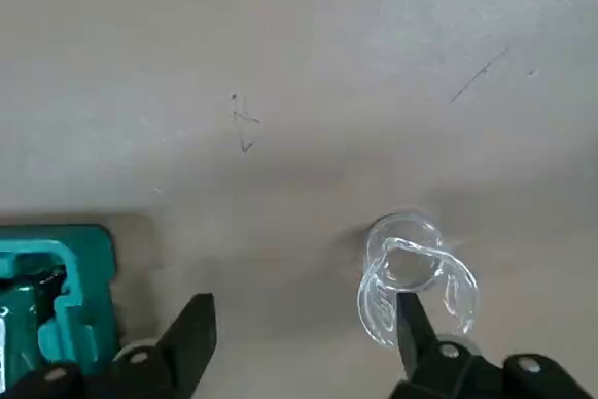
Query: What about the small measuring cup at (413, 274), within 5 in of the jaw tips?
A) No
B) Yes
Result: B
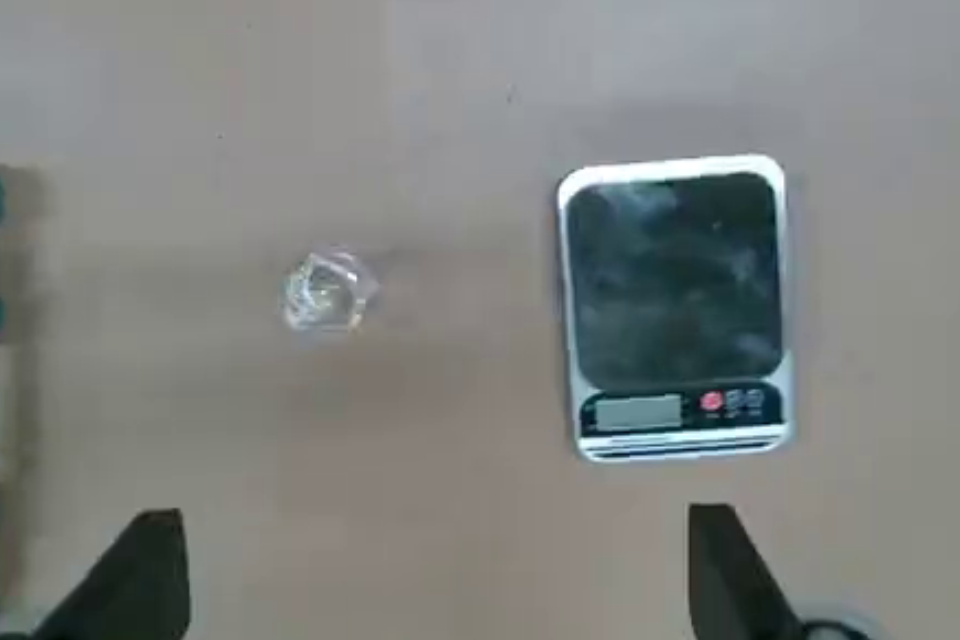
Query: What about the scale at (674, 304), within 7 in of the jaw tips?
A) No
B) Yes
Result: A
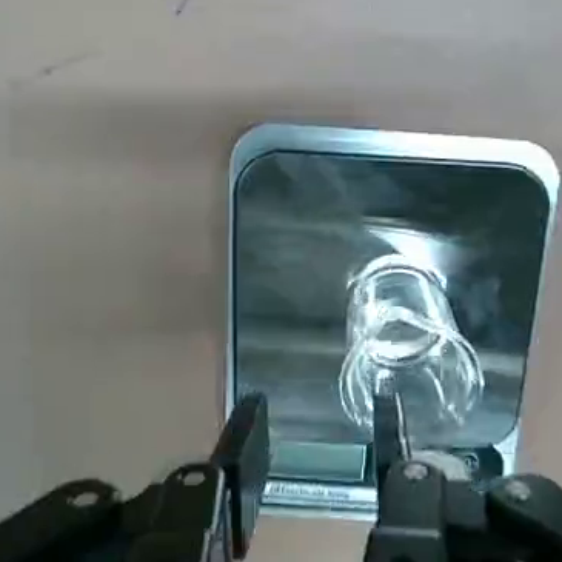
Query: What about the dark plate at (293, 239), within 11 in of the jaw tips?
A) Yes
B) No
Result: A
